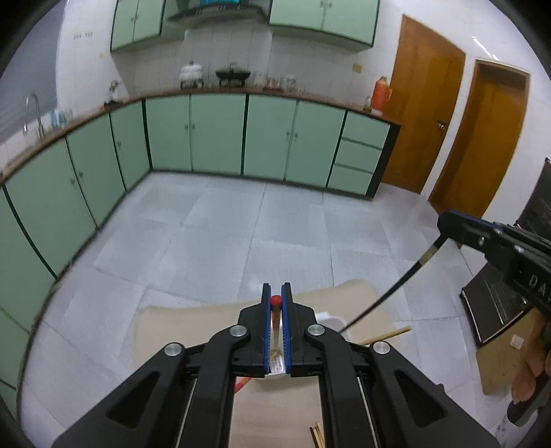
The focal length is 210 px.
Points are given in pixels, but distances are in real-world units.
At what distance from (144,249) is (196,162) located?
966 millimetres

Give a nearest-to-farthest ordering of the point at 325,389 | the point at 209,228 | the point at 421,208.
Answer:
1. the point at 325,389
2. the point at 209,228
3. the point at 421,208

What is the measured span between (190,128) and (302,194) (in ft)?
3.674

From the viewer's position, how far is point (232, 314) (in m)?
0.420

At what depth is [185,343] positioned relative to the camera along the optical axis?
353 millimetres

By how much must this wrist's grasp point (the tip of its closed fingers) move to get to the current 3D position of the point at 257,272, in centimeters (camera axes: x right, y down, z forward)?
(-9.9, 17.4, 101.9)

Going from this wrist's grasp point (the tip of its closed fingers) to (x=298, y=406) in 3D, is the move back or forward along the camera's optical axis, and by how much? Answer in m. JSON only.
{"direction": "forward", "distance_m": 0.161}

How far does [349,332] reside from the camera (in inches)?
16.13

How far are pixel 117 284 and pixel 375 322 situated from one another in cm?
123.9

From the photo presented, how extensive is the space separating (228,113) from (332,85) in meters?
1.061

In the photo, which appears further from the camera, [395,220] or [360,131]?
[395,220]

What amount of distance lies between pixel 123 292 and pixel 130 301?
0.076 meters

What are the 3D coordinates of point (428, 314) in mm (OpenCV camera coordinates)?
(970, 509, 1017)

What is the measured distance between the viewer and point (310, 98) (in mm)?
1302

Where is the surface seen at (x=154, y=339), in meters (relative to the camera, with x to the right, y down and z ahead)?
(-0.247, 0.214, 0.341)

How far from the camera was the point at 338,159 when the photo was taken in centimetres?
161.4

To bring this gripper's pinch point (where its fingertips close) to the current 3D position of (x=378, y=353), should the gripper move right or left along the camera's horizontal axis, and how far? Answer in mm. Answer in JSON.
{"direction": "right", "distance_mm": 38}

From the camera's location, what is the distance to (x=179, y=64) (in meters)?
1.491

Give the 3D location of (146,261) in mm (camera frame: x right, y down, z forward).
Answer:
(-767, 156, 1083)

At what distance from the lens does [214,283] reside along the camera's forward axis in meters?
1.056

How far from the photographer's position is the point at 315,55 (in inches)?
55.87

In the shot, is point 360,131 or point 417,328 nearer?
point 417,328

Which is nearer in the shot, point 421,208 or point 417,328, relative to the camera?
point 417,328

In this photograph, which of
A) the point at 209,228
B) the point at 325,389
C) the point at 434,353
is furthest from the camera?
the point at 209,228

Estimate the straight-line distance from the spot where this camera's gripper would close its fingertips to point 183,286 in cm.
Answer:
103.6

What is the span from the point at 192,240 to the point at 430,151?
2.653 m

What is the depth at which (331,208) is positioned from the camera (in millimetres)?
1687
